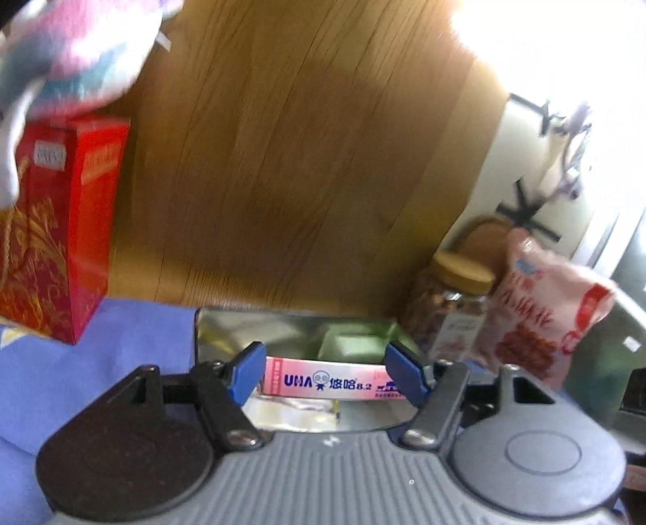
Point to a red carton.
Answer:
(60, 226)

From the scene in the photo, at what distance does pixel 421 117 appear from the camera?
29.8cm

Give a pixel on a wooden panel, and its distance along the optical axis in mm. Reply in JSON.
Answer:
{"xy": [302, 162], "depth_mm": 305}

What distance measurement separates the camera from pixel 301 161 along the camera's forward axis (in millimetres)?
304

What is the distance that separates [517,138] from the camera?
351 millimetres

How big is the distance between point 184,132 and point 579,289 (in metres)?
0.587

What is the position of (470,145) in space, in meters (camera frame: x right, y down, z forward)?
(0.179, -0.169, 0.330)

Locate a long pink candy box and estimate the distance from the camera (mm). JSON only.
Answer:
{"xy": [331, 380], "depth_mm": 148}

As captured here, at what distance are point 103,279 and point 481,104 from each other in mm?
497

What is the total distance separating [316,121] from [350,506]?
31.4 centimetres

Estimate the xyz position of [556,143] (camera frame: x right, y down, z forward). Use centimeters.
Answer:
(37.6, -22.1, 35.6)

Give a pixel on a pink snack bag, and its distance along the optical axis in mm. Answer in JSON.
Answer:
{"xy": [541, 307], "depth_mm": 383}

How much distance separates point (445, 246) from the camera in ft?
1.372

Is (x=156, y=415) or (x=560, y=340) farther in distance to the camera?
(x=560, y=340)

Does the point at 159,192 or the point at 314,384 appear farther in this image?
the point at 159,192

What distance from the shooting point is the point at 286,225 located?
0.342m

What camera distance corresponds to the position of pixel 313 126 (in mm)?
284

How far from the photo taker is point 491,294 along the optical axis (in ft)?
1.494

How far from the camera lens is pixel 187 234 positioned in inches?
12.43

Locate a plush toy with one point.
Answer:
[72,53]

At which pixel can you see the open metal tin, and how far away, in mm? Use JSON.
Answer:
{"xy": [225, 323], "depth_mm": 220}

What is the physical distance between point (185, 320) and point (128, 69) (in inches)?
10.00
